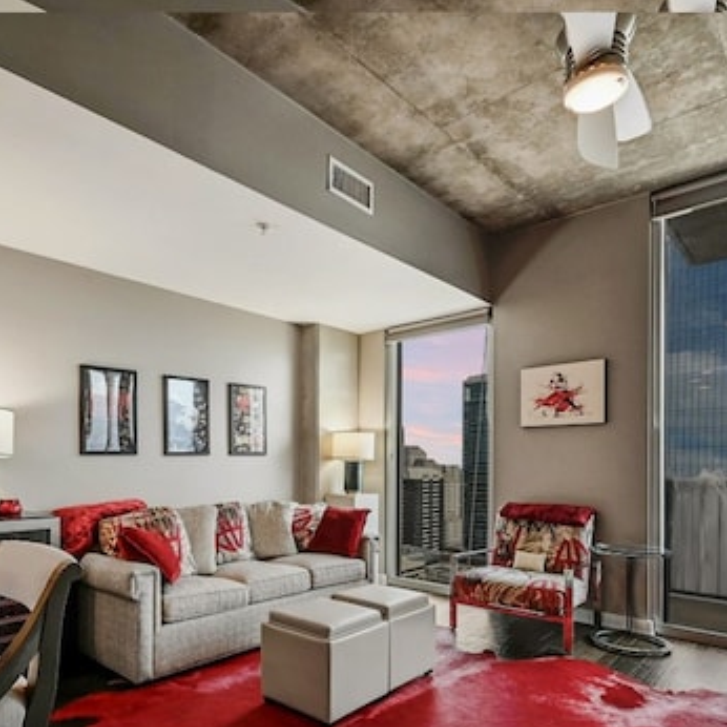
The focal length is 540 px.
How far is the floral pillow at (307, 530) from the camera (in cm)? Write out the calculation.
Opposite edges: (307, 503), (307, 550)
Physical span: about 36.7 cm
Span in pixels = 550 - 503 = 47 px
Distance = focal length * physical span / span in pixels = 540 * 36.7 / 47 = 421.7 cm
